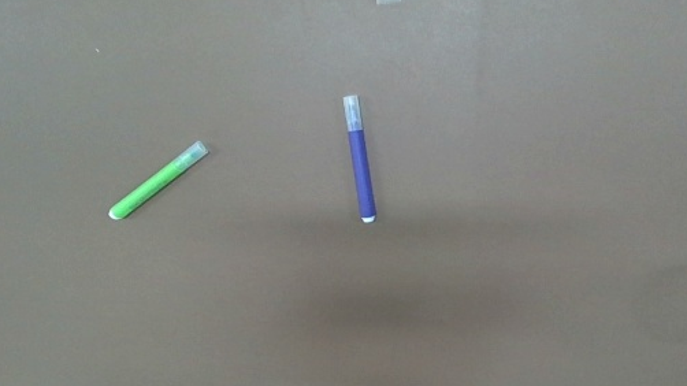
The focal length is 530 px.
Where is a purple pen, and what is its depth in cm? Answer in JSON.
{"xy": [352, 104], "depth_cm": 53.5}
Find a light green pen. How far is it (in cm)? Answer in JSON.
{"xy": [197, 151], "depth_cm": 55.2}
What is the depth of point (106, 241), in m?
0.59
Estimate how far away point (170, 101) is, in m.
0.55
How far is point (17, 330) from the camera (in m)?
0.63
